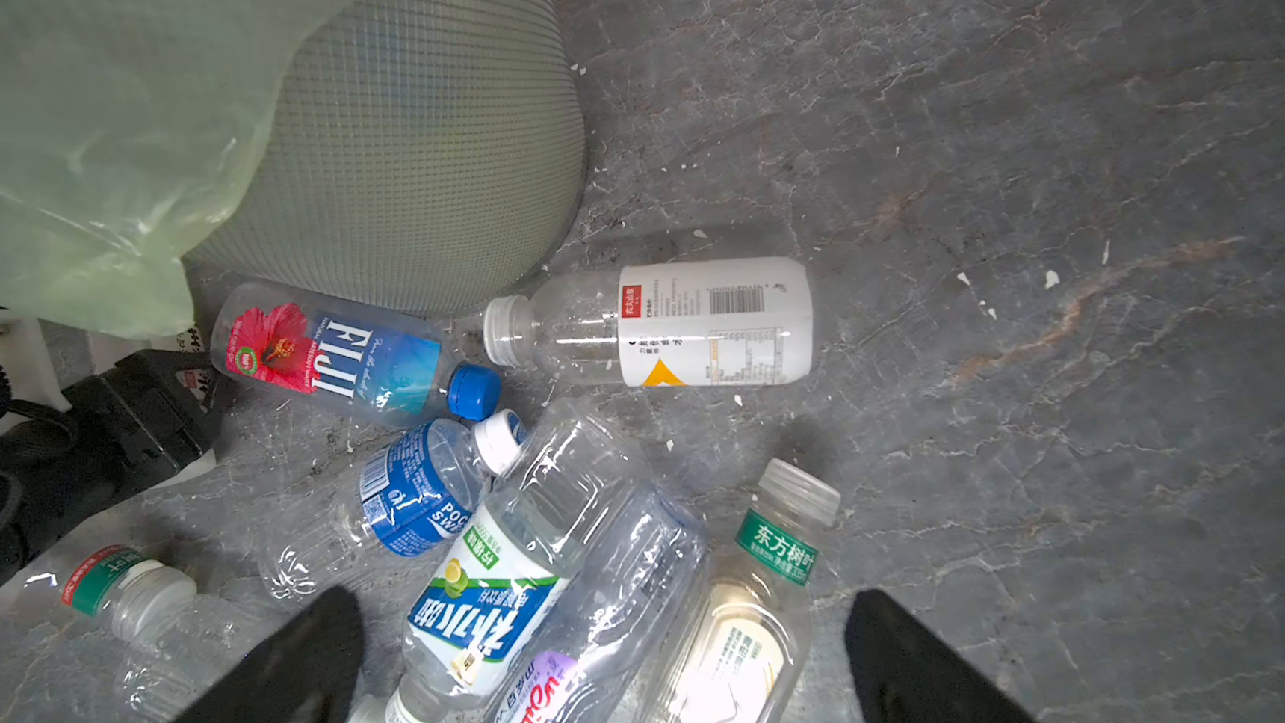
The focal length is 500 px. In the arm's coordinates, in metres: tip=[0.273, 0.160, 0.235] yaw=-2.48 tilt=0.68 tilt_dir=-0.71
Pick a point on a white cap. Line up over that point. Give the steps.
White cap: pixel (810, 496)
Spot straight below the gripper: (672, 487)
Gap right in the picture ≈ 0.074 m
Gap up in the picture ≈ 0.001 m
Picture right, in the arm's axes = (cos(yaw), sin(yaw)) = (cos(-2.48), sin(-2.48)) = (-0.789, -0.614)
Picture up, in the arm's axes = (-sin(yaw), cos(yaw)) = (0.614, -0.789)
Move = gap right · picture right + gap up · picture up = 0.074 · (-0.789, -0.614) + 0.001 · (0.614, -0.789) = (-0.058, -0.046) m
Target = tip + move = (0.273, 0.160) + (-0.058, -0.046) = (0.215, 0.114) m
Distance to move = √((-0.058)² + (-0.046)²) = 0.074 m
Lined up before moving (within 0.02 m)? 0.074 ≥ 0.02, so no
